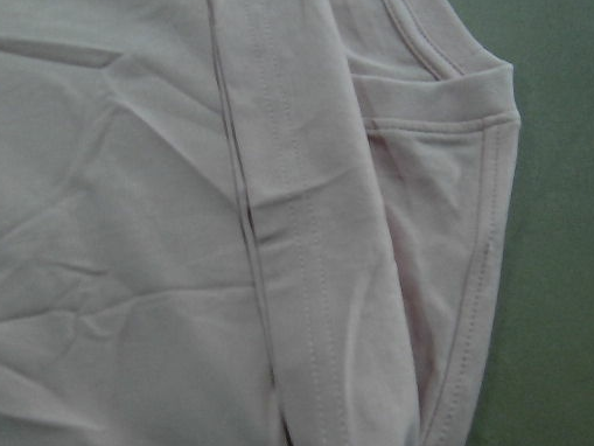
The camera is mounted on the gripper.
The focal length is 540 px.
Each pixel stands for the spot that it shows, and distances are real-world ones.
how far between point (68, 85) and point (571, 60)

Just about 7.3 in.

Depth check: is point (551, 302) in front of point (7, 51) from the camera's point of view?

yes

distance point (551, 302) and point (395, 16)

They're about 4.6 in apart.

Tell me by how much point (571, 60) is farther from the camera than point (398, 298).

Something like 1.5 in.

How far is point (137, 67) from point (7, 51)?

I get 1.9 in.

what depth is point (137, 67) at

Roughly 7.7 in.

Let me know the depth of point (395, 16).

Depth: 8.1 in.

